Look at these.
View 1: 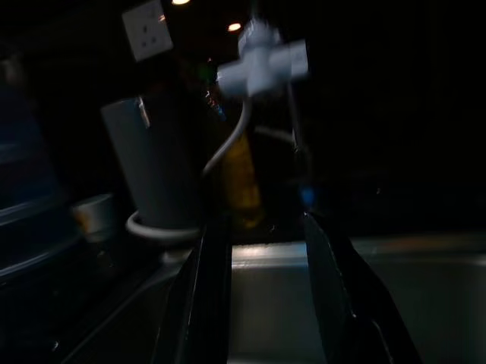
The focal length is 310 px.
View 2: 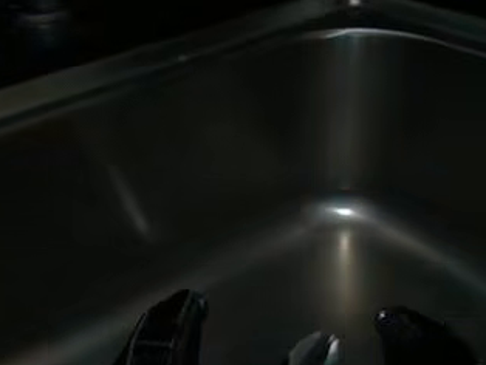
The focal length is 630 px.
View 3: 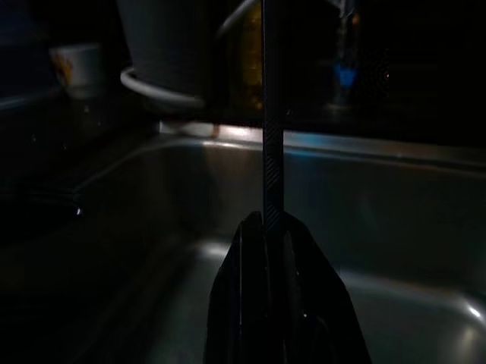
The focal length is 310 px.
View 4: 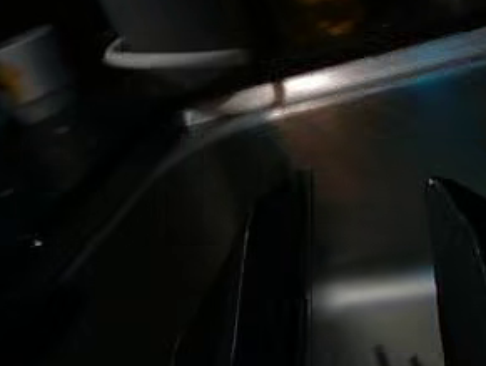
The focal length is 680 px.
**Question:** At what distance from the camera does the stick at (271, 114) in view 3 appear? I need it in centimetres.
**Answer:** 9 cm

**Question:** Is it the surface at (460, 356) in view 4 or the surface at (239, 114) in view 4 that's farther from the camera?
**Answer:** the surface at (239, 114) in view 4

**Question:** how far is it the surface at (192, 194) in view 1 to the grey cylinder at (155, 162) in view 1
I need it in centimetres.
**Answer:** 8 cm

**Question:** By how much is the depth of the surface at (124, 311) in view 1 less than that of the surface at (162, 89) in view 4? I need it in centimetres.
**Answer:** 17 cm

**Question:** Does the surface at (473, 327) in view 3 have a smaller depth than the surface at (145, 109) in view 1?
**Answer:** yes

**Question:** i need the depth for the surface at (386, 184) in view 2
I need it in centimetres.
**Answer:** 56 cm

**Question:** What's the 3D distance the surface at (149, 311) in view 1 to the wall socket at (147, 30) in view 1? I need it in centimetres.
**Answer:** 45 cm

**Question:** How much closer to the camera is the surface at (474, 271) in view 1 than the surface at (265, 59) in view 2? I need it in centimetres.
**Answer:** 17 cm

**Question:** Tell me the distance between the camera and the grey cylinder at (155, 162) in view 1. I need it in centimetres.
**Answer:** 47 cm

